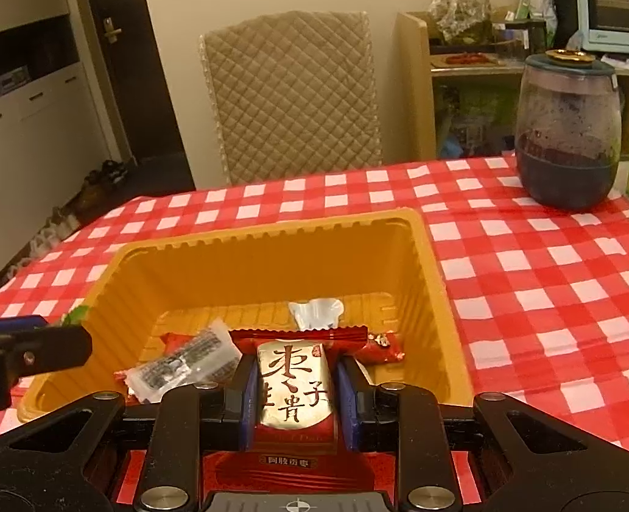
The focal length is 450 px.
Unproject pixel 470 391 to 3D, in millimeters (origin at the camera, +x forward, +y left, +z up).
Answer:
(210, -78, -67)

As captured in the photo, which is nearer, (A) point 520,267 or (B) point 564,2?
(A) point 520,267

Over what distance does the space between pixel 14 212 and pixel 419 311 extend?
7.912 feet

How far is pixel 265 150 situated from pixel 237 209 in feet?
2.078

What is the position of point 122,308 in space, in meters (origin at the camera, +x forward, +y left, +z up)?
(0.361, 0.162, -0.044)

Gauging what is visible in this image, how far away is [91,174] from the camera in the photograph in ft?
8.932

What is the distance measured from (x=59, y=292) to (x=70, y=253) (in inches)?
3.74

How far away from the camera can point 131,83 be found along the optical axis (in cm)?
284.6

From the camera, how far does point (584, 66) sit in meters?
0.380

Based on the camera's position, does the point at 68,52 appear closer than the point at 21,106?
No

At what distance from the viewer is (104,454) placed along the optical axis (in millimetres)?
71

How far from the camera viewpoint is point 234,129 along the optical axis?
1.131m

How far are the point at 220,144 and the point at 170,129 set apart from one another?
2107 mm

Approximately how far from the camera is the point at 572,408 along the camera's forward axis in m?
0.252

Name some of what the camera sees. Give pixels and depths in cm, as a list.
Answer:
- yellow plastic tray [427, 256]: 31.1 cm

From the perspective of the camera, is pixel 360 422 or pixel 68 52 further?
pixel 68 52

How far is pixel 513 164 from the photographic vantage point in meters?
0.558

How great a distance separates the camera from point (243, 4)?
1.170 m
